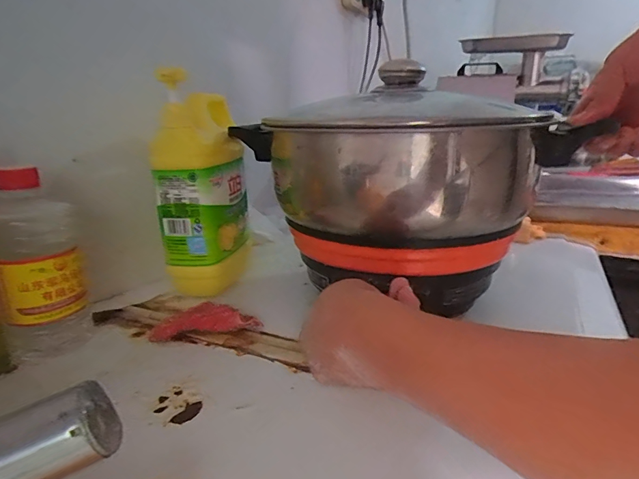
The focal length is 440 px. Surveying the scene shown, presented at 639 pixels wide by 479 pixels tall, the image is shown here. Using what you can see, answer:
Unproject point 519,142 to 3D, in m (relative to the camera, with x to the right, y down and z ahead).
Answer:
(0.176, -0.085, 0.385)

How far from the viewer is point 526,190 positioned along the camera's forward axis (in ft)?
1.31

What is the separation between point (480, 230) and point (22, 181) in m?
0.39

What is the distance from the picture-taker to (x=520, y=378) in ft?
0.59

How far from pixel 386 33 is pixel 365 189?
0.90 meters

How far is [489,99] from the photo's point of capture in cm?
144.7

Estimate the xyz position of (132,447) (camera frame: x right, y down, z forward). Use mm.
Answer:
(-122, 135, 285)

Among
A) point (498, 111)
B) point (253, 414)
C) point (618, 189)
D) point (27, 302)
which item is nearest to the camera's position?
point (253, 414)

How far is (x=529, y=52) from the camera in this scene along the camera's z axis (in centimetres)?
143.5

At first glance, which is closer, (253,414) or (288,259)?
(253,414)

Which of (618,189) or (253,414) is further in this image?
(618,189)

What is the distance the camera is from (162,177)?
1.497ft

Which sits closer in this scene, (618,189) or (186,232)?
(186,232)

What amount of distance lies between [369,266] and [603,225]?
554 millimetres

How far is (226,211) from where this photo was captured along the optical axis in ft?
1.66

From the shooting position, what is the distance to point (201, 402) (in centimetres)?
32.7

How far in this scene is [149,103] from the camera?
0.51 metres

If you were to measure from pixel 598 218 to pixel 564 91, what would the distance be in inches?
34.37

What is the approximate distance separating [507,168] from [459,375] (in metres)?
0.25

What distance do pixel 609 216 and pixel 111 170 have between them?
2.521 ft

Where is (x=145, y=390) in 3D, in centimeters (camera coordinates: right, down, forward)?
(-13.6, 11.8, 34.3)

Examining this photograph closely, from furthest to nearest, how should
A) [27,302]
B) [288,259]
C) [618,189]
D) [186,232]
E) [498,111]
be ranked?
1. [498,111]
2. [618,189]
3. [288,259]
4. [186,232]
5. [27,302]

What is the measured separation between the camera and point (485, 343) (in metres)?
0.20
